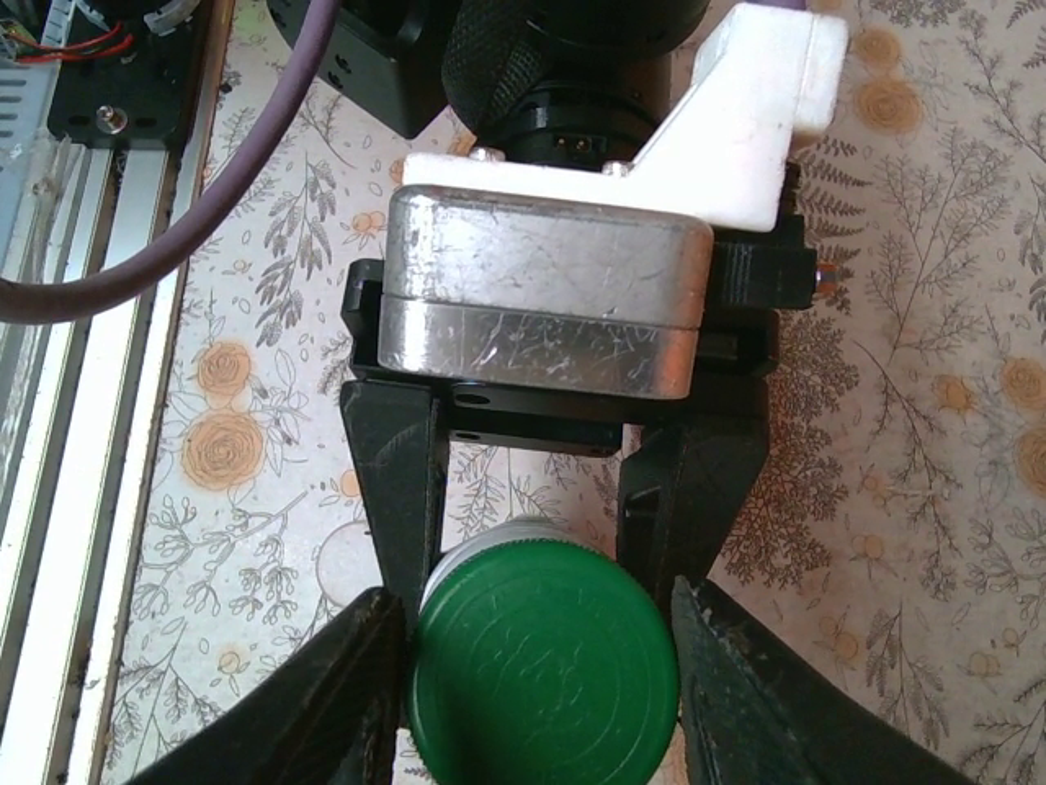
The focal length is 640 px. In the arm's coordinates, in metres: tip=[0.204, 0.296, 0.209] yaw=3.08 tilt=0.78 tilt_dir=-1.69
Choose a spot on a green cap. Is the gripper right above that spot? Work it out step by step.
Green cap: pixel (545, 668)
Going straight down, the gripper lands at: (538, 611)
Offset right in the picture ≈ 0.000 m
Offset up in the picture ≈ -0.007 m
Picture right, in the arm's axes = (cos(yaw), sin(yaw)) = (cos(3.08), sin(3.08)) = (-0.998, 0.062)
Picture up, in the arm's axes = (-sin(yaw), cos(yaw)) = (-0.062, -0.998)
Move = offset right × picture right + offset up × picture up = 0.000 × (-0.998, 0.062) + (-0.007) × (-0.062, -0.998) = (0.000, 0.007) m
Target = tip + move = (0.204, 0.296) + (0.000, 0.007) = (0.204, 0.303) m
Distance to move = √(0.000² + 0.007²) = 0.007 m
Lined up (within 0.02 m)? 0.007 < 0.02, so yes
